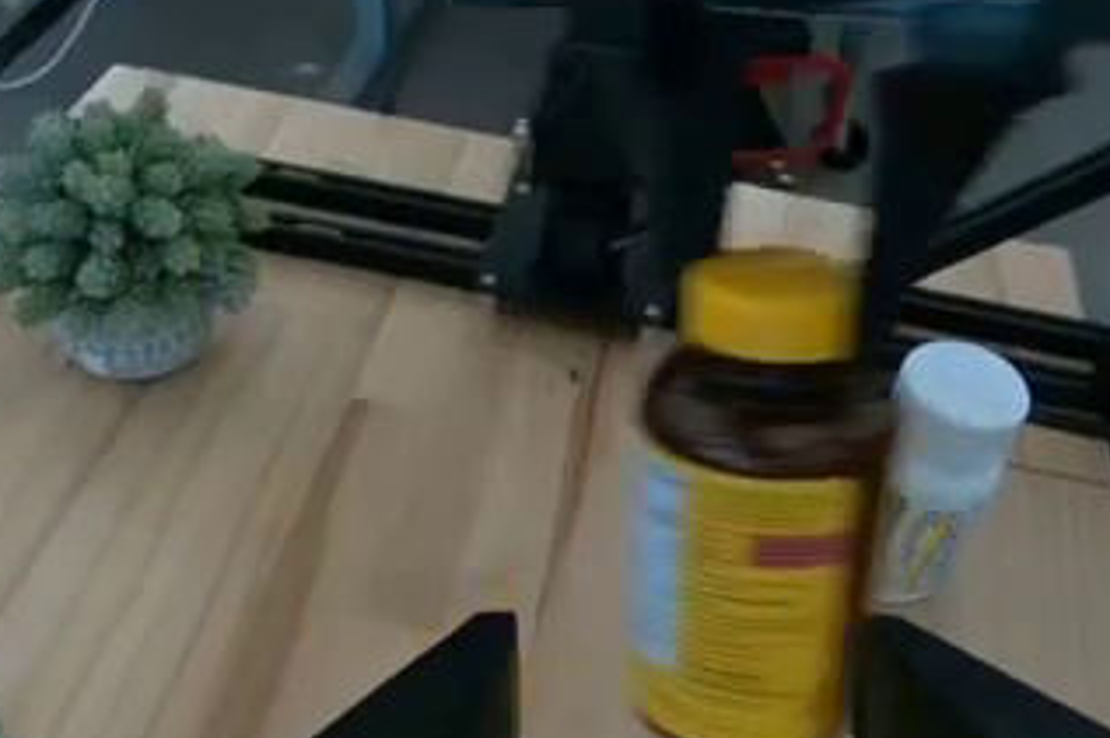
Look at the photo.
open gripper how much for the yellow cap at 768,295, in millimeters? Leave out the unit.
41
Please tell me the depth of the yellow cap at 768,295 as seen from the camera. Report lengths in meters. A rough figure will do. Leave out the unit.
0.28
